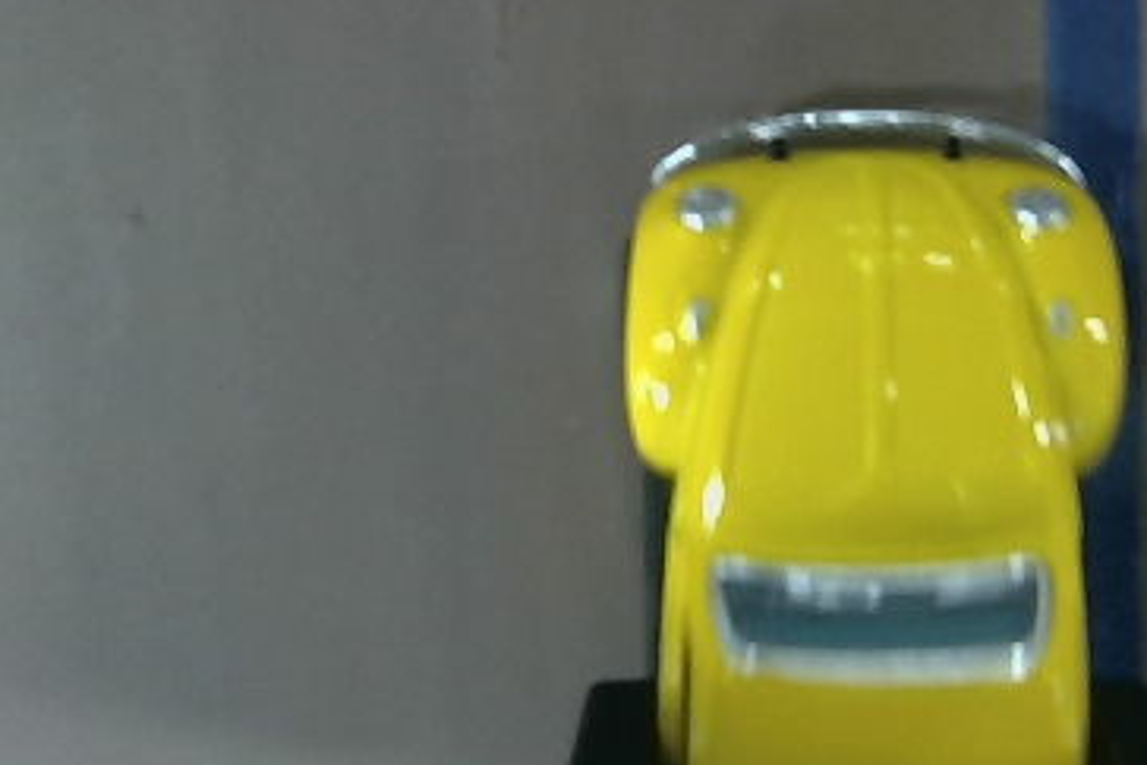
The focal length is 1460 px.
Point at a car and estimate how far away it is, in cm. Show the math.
Position in the image: (877, 294)
Edges: (663, 552), (1079, 552)
Span in the image = 1079 − 663 = 416 px
Real span ≈ 3.7 cm
Depth = focal length × real span ÷ span in the image = 1460 × 3.7 ÷ 416 = 13.0 cm
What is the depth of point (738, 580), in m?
0.126
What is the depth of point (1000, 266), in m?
0.132
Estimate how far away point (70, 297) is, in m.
0.156
